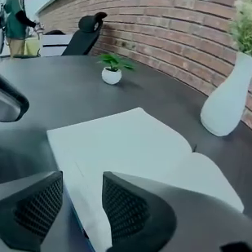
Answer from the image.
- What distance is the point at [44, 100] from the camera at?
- 23.3cm
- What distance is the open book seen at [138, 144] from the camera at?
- 21.4cm
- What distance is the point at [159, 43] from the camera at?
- 64.7cm
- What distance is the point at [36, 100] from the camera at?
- 22.4cm
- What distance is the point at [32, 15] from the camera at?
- 195.5cm
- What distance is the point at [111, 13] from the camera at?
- 75.9cm
